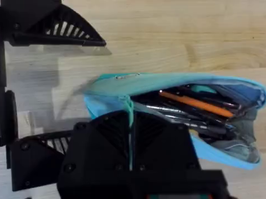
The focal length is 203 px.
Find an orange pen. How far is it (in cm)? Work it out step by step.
Pixel: (195, 103)
Edges: (162, 93), (232, 115)
Apparent span = √((232 − 162)² + (115 − 93)²) = 73 px
Real span ≈ 10.3 cm
Distance = focal length × real span ÷ apparent span = 203 × 10.3 ÷ 73 = 28.6 cm
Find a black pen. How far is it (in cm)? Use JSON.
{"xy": [193, 119], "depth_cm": 27.6}
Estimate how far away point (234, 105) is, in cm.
27.4
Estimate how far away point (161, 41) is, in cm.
32.1
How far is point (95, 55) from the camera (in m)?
0.312
